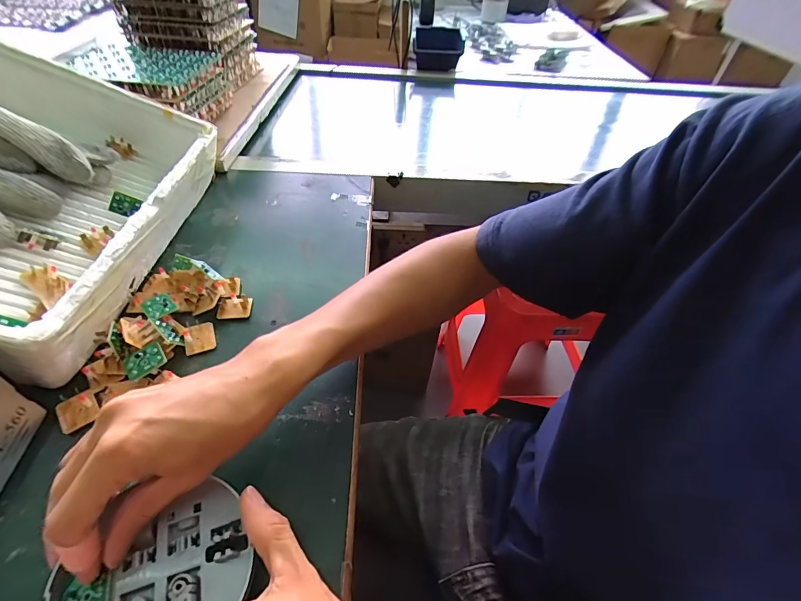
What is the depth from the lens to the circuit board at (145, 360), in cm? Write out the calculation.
Opposite edges: (125, 373), (164, 351)
Physical span across the line of sight ~ 3.7 cm
Span in the image = sqrt((164 - 125)**2 + (373 - 351)**2) = 45 px
Focal length ~ 380 px
Depth = focal length * physical span / span in the image = 380 * 3.7 / 45 = 31.2 cm
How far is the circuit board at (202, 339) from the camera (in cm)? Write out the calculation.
Opposite edges: (184, 342), (215, 335)
Physical span across the line of sight ~ 2.9 cm
Span in the image = sqrt((215 - 184)**2 + (342 - 335)**2) = 32 px
Depth = focal length * physical span / span in the image = 380 * 2.9 / 32 = 34.4 cm
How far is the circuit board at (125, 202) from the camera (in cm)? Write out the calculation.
Opposite edges: (110, 199), (139, 209)
Physical span across the line of sight ~ 3.3 cm
Span in the image = sqrt((139 - 110)**2 + (209 - 199)**2) = 31 px
Depth = focal length * physical span / span in the image = 380 * 3.3 / 31 = 40.5 cm
